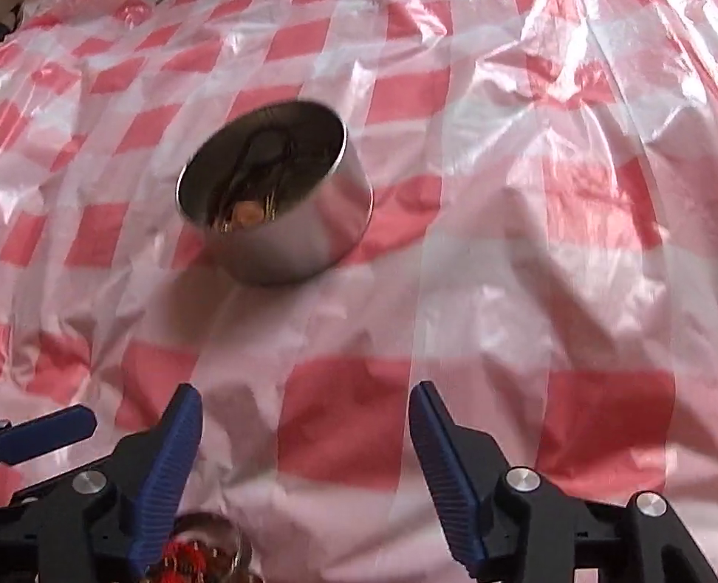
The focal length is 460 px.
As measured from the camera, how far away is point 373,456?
17.2 cm

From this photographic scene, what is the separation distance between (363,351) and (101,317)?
0.620 feet

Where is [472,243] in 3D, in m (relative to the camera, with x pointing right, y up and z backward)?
(0.050, 0.021, -0.195)

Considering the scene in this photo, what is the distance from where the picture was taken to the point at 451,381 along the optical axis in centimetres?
17.3

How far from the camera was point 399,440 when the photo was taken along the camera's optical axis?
17.0 cm

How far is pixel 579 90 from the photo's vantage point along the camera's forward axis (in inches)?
9.36

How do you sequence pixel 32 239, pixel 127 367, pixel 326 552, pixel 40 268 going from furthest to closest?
pixel 32 239, pixel 40 268, pixel 127 367, pixel 326 552

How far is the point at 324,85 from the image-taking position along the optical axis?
312 millimetres

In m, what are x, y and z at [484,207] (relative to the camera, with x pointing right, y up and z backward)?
(0.058, 0.038, -0.201)

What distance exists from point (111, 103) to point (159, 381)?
1.087 ft

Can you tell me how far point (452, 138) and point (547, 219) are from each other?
8.4cm

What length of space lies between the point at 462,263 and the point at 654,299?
8.6 centimetres

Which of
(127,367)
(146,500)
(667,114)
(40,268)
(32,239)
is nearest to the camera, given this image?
(146,500)

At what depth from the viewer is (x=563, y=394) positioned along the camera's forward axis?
0.537 feet

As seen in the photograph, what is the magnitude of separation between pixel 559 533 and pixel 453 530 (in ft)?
0.078

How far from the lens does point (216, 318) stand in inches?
9.32

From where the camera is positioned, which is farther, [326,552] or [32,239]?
[32,239]

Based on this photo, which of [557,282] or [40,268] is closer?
[557,282]

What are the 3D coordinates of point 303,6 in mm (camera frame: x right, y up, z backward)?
(-49, 292, -397)

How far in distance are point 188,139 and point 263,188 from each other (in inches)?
3.87

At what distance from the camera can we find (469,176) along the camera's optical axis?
226 mm

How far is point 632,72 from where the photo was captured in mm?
227

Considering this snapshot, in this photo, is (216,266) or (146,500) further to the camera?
(216,266)
